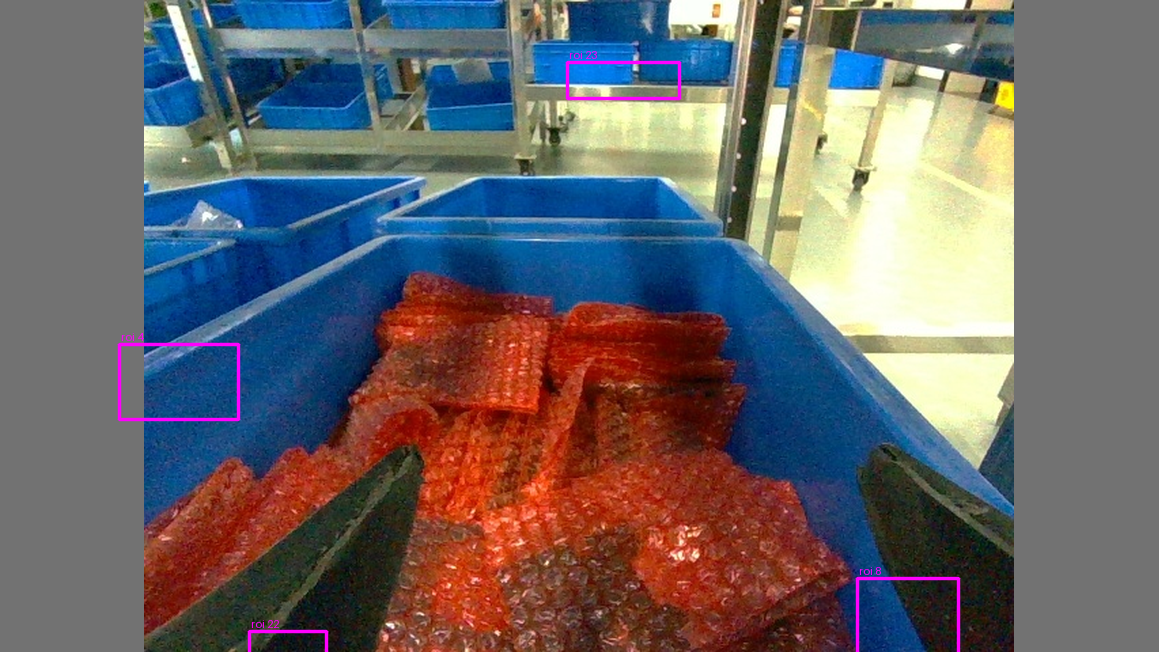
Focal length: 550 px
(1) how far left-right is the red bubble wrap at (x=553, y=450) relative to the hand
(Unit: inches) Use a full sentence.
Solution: Lining my fingers up with the red bubble wrap at (x=553, y=450) takes a sideways move of 1.2 inches left.
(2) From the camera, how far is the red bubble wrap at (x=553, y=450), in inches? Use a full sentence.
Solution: The scene depth at the red bubble wrap at (x=553, y=450) is 12.4 inches.
